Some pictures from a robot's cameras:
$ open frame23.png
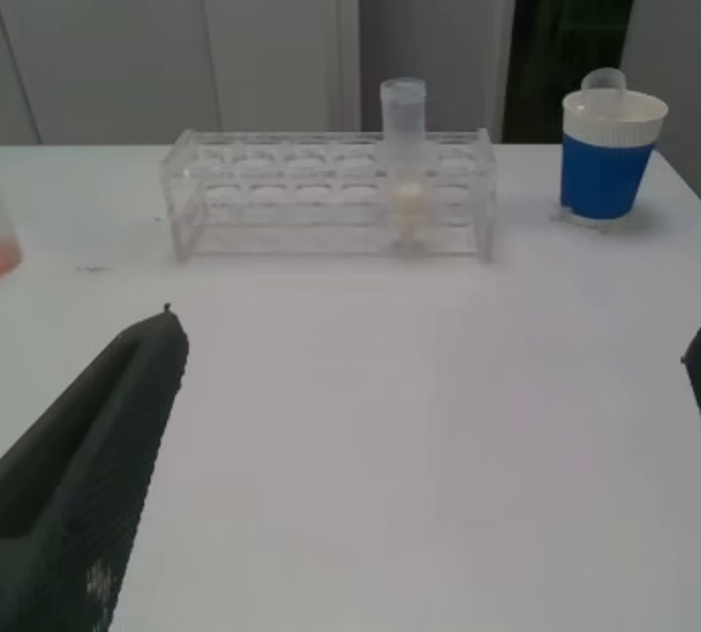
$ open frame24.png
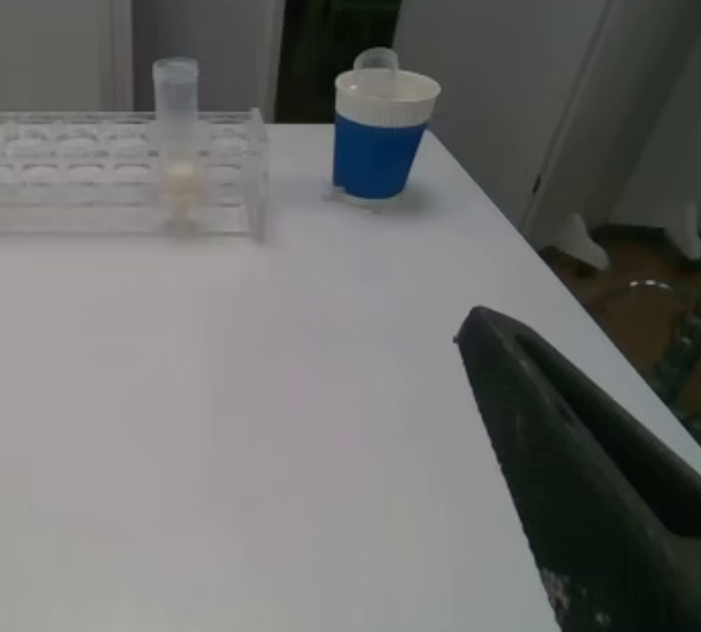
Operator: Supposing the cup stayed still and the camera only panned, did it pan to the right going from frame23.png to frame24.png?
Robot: yes
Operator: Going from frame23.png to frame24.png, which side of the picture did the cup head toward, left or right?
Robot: left
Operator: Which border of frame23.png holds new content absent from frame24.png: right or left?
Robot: left
